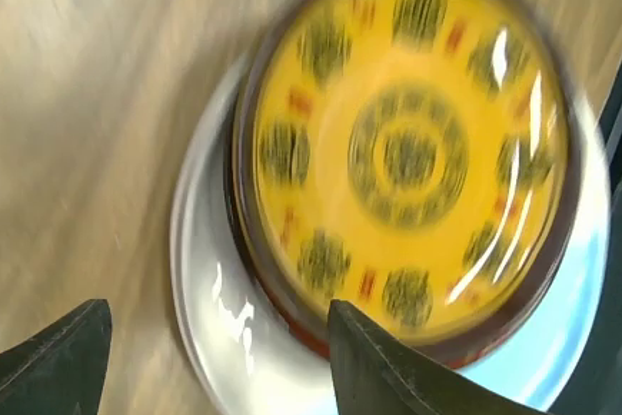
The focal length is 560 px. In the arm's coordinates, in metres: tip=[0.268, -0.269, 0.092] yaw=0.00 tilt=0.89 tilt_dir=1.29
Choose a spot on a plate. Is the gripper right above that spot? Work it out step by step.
Plate: pixel (269, 385)
Where the gripper would land: (175, 290)
Offset right in the picture ≈ 0.037 m
Offset up in the picture ≈ -0.039 m
Picture right, in the arm's axes = (cos(yaw), sin(yaw)) = (cos(0.00), sin(0.00)) = (1.000, 0.000)
Picture up, in the arm's axes = (-sin(yaw), cos(yaw)) = (0.000, 1.000)
Move = offset right × picture right + offset up × picture up = 0.037 × (1.000, 0.000) + (-0.039) × (0.000, 1.000) = (0.037, -0.039) m
New position = tip + move = (0.268, -0.269) + (0.037, -0.039) = (0.305, -0.308) m
Distance to move = √(0.037² + (-0.039)²) = 0.054 m
Lined up (within 0.02 m)? 0.054 ≥ 0.02, so no
